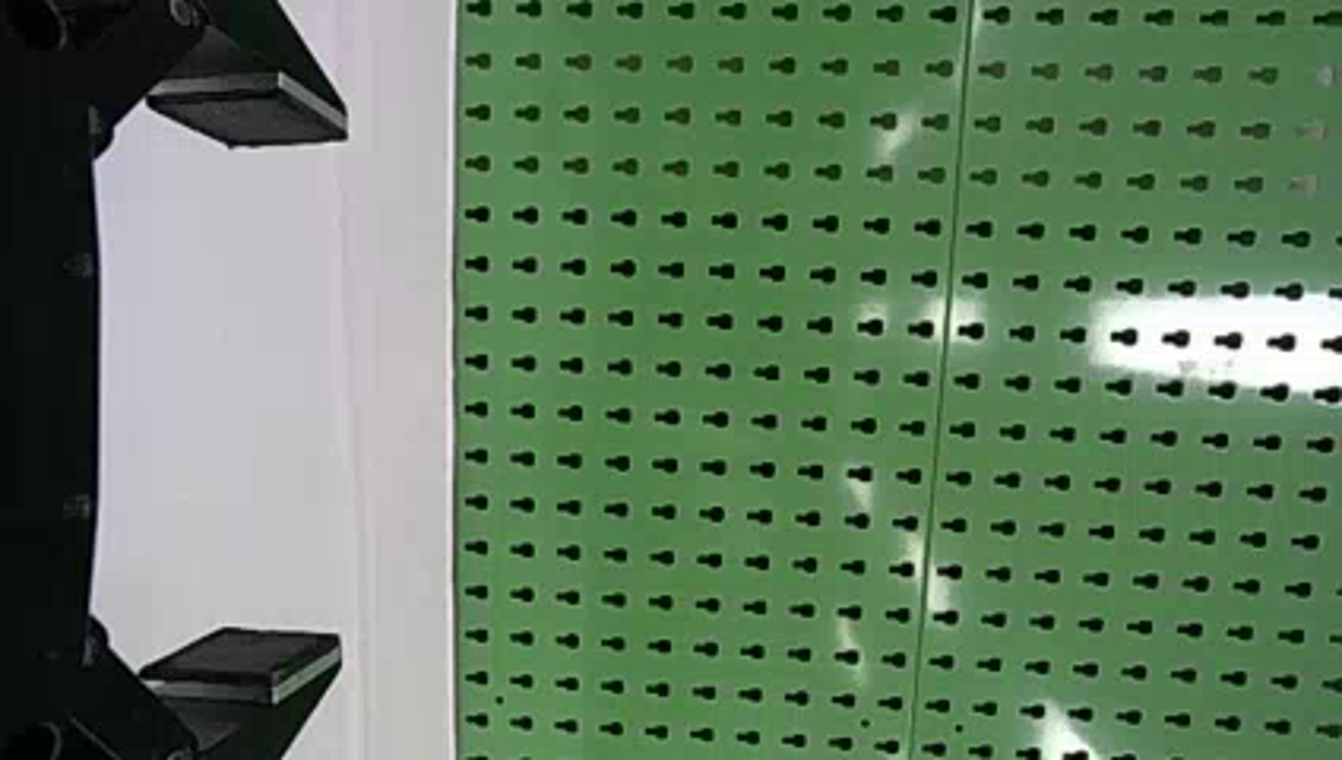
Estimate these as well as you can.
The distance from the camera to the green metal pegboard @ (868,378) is 69.2 cm.
